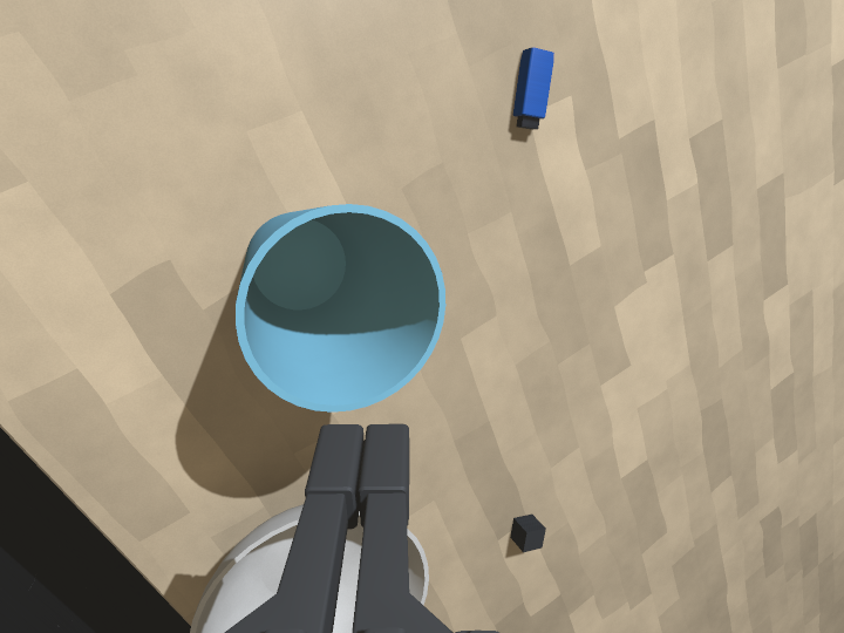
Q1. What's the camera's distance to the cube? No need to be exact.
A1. About 40 cm.

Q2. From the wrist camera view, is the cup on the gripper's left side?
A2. Yes.

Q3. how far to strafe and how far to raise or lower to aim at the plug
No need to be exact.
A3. Right: 8 cm, up: 7 cm.

